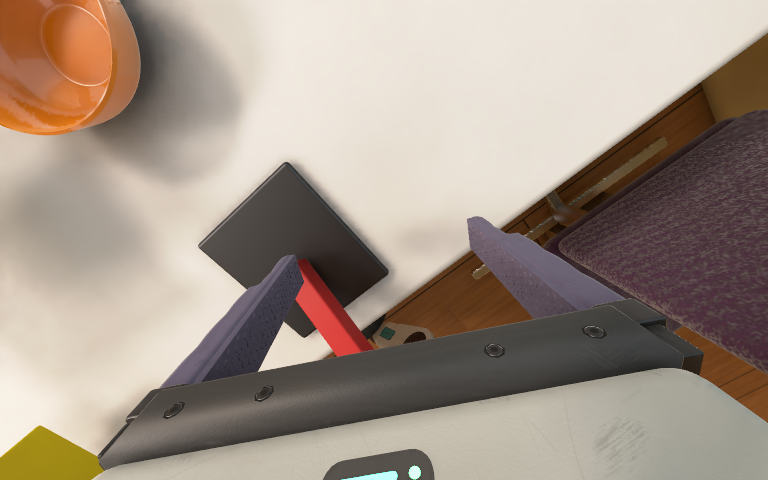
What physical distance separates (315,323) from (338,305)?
2.5 centimetres

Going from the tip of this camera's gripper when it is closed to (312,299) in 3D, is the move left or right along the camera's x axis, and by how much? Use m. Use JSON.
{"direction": "left", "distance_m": 0.061}

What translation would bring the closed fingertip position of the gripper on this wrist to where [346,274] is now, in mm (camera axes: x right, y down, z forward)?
(-36, 25, 61)

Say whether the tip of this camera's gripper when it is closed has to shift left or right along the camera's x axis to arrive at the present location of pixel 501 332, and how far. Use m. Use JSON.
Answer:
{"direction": "right", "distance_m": 0.032}

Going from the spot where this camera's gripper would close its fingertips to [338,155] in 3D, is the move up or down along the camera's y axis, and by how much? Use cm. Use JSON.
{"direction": "up", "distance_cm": 8.2}

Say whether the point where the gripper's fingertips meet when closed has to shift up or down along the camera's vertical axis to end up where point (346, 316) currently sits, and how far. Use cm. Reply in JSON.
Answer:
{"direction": "down", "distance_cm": 6.1}

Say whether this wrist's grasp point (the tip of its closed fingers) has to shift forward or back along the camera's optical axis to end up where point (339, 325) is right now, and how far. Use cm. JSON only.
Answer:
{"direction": "forward", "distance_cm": 2.7}

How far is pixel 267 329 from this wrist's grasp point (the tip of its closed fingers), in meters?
0.095

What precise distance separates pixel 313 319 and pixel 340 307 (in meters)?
0.026

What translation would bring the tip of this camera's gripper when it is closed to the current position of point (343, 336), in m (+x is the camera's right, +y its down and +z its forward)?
(-0.034, 0.073, 0.027)

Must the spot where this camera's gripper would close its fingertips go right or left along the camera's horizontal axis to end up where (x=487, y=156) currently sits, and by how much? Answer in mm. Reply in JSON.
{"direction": "right", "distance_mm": 92}

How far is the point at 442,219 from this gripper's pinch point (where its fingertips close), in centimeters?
8.3

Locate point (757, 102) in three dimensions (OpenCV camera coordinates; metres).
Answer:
(1.120, -0.412, 0.831)

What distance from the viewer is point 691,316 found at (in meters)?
0.327

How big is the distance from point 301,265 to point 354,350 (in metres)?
0.086

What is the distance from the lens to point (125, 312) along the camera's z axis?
285 mm

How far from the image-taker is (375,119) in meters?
0.232

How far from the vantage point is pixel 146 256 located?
26.6 cm

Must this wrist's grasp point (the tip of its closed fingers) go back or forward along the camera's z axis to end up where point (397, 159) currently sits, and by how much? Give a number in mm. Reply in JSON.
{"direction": "forward", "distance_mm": 35}

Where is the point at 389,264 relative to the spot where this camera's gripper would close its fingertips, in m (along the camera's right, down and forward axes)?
(0.006, 0.016, 0.068)
